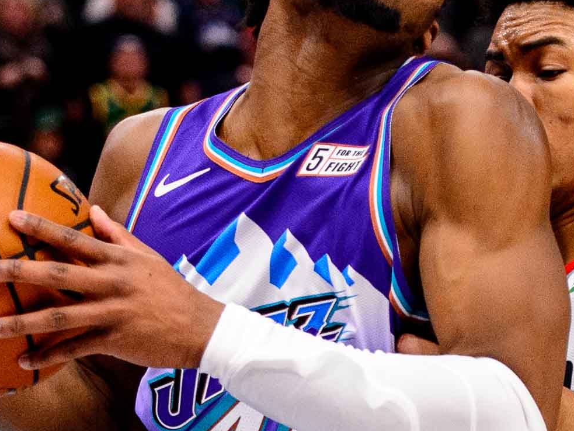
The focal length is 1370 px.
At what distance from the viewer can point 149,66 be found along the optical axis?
349 inches

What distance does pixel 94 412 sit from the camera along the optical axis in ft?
9.95

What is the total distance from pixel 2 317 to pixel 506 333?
0.81 meters

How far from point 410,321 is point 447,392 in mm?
387

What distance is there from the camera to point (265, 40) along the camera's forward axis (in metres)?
2.93

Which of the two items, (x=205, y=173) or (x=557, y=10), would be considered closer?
(x=205, y=173)

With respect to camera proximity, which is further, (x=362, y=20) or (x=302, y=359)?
(x=362, y=20)

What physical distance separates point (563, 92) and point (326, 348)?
131cm

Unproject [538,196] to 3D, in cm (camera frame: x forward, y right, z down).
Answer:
(241, 44, -3)

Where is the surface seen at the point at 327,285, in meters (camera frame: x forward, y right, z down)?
(2.54, 0.08, 0.13)

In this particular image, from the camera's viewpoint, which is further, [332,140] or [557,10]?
[557,10]

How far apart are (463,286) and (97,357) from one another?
106 cm

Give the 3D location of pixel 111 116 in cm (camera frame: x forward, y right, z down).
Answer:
(832, -105, -60)

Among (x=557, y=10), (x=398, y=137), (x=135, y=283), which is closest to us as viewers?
(x=135, y=283)

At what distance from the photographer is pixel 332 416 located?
2169 millimetres

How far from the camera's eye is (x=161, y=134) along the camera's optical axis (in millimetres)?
3021

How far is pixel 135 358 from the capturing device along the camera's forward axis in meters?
2.16

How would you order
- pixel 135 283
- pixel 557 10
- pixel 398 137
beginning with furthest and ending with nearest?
pixel 557 10, pixel 398 137, pixel 135 283

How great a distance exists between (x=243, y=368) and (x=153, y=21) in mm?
7111

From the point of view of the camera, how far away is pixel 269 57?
114 inches

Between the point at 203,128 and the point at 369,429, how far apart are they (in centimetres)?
100

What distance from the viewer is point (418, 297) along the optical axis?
2.54 meters

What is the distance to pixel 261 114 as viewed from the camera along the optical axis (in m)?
2.86
